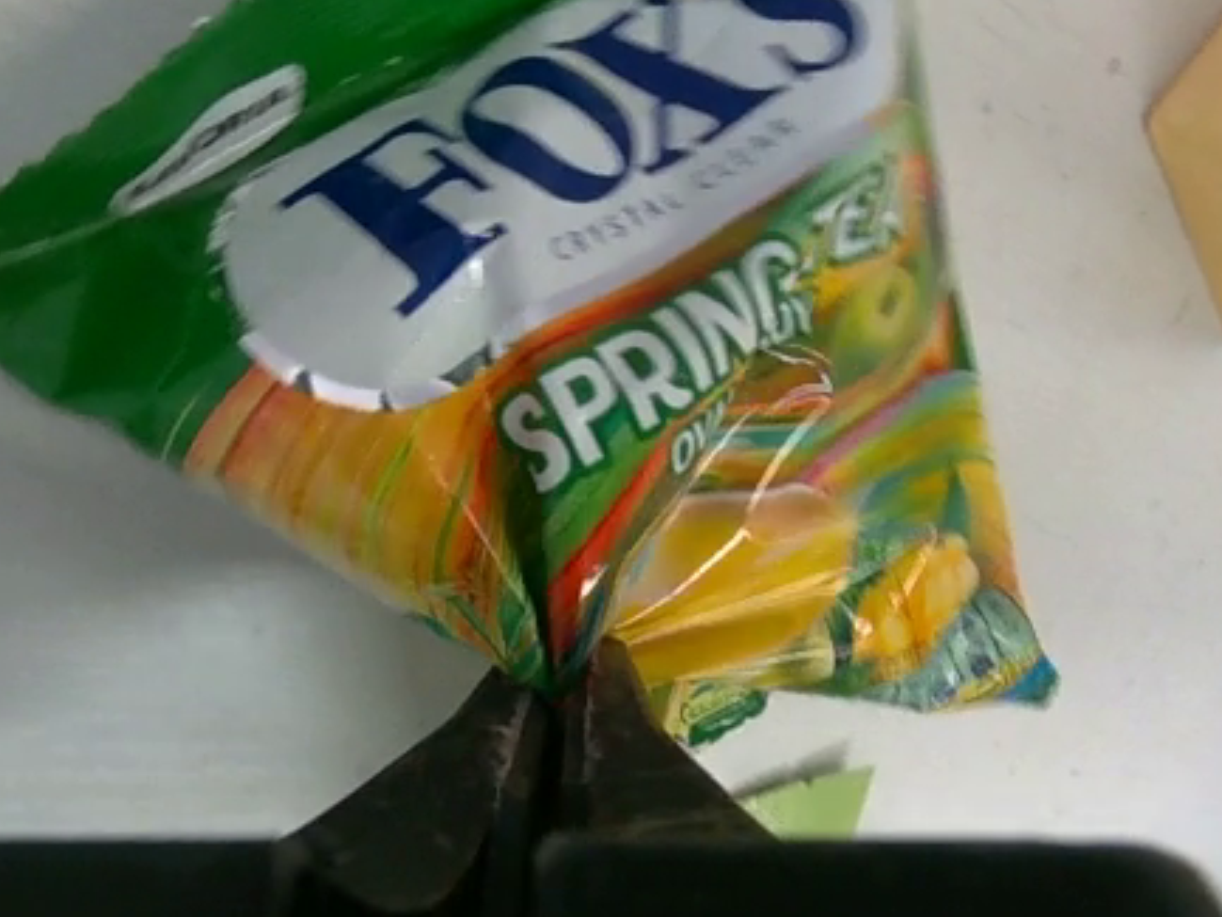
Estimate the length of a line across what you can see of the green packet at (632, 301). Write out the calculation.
Real size ≈ 10.2 cm
Edge pixels: (85, 416), (944, 237)
Size in the image = √((944 − 85)² + (416 − 237)²) = 877 px
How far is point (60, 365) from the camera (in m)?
0.106
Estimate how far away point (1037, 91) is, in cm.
20.2
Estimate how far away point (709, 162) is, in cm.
11.5
